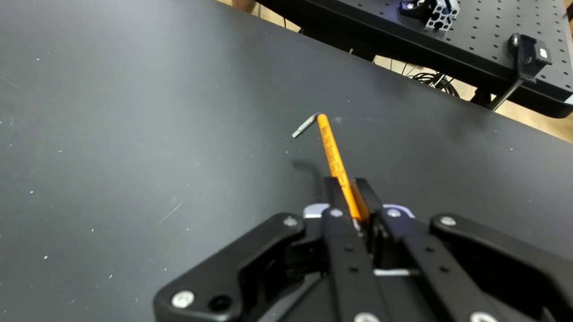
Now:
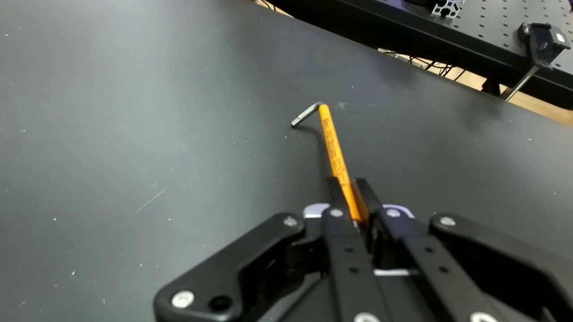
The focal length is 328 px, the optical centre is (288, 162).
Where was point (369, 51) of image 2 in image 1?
[366, 65]
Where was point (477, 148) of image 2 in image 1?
[463, 158]
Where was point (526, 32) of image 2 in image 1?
[515, 44]
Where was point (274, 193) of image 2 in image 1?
[277, 204]
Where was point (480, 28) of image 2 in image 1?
[471, 40]
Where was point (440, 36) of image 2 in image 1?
[433, 48]
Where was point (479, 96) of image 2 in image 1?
[467, 108]
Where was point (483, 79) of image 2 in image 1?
[474, 88]
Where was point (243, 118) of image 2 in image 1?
[249, 134]
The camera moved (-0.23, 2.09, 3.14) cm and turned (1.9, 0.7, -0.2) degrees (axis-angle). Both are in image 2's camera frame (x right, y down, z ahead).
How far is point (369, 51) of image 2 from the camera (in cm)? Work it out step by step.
Match in image 1: (366, 65)
Lens distortion: small
With the camera's turn undone = (366, 65) rotated by (-1.9, -0.7, 0.2) degrees = (361, 77)
Parallax in y = 77 − 51 = 26 px
Pixels from centre = 77 − 162 = -85 px
Depth = (focal length × move down − pixels from centre × move ahead) ÷ parallax = (328 × 2.09 − (-85) × 3.14) ÷ 26 = (685.52 − (-266.9)) ÷ 26 = 952.42 ÷ 26 = 36.6 cm
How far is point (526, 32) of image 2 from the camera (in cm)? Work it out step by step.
Match in image 1: (515, 44)
Lens distortion: small
With the camera's turn undone = (515, 44) rotated by (-1.9, -0.7, 0.2) degrees = (507, 58)
Parallax in y = 58 − 32 = 26 px
Pixels from centre = 58 − 162 = -104 px
Depth = (focal length × move down − pixels from centre × move ahead) ÷ parallax = (328 × 2.09 − (-104) × 3.14) ÷ 26 = (685.52 − (-326.56)) ÷ 26 = 1012.08 ÷ 26 = 38.9 cm
